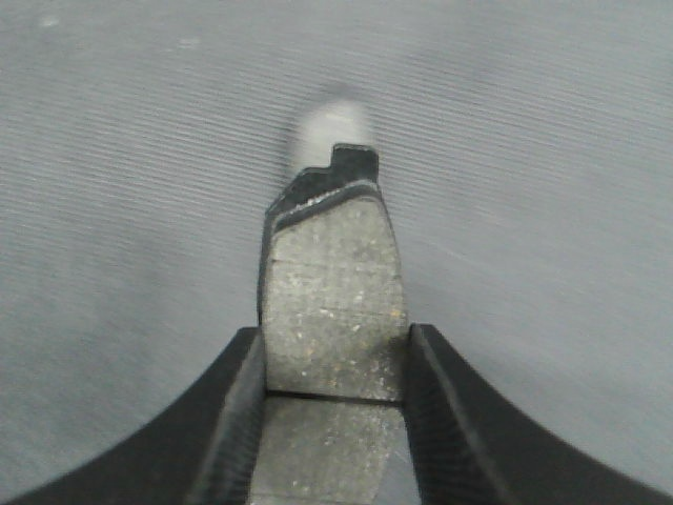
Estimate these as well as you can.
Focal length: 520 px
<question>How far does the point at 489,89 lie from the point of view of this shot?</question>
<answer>Approximately 9.6 inches.</answer>
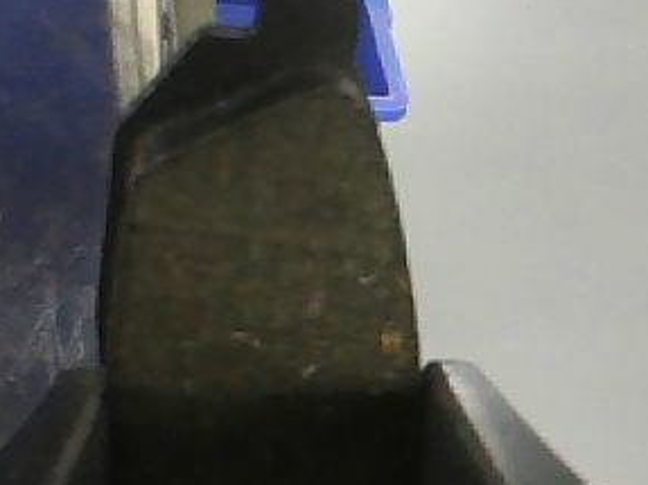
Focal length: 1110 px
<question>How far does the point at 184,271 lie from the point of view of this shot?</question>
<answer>Approximately 4.7 inches.</answer>
